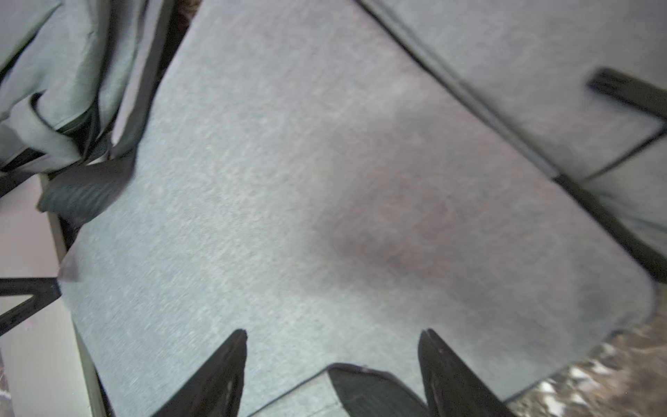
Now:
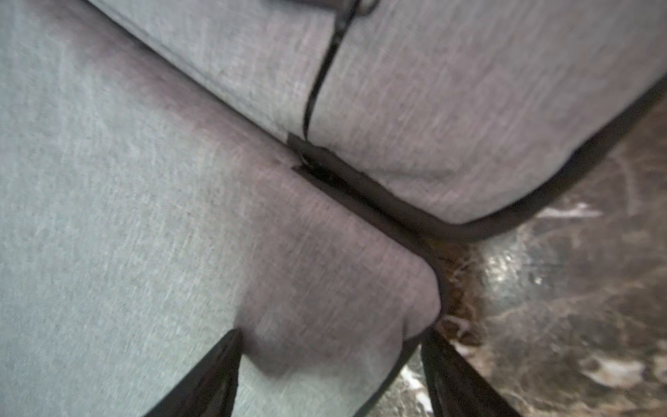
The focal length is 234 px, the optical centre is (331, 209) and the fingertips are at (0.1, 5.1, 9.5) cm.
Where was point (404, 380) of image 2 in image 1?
[539, 382]
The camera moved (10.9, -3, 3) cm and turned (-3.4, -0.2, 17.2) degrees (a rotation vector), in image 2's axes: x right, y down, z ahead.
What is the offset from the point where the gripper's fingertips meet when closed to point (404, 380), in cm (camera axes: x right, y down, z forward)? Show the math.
Match in image 1: (539, 382)
Lens distortion: small
With the camera's turn undone = (539, 382) rotated by (3.4, 0.2, -17.2) degrees = (572, 296)
Parallax in x = 572 - 404 = 168 px
Pixels from centre = 572 - 331 = 241 px
Depth = (focal length * move right - pixels from centre * move ahead) / parallax = (234 * 10.9 - 241 * 3) / 168 = (2550.6 - 723) / 168 = 1827.6 / 168 = 10.9 cm
Right of the camera ~ 3.4 cm
Down from the camera ~ 7.5 cm
Offset = (right, down, depth) - fingertips = (3.4, 7.5, 10.9) - (0.1, 5.1, 9.5) = (3.3, 2.4, 1.4) cm
Between the fingers? no
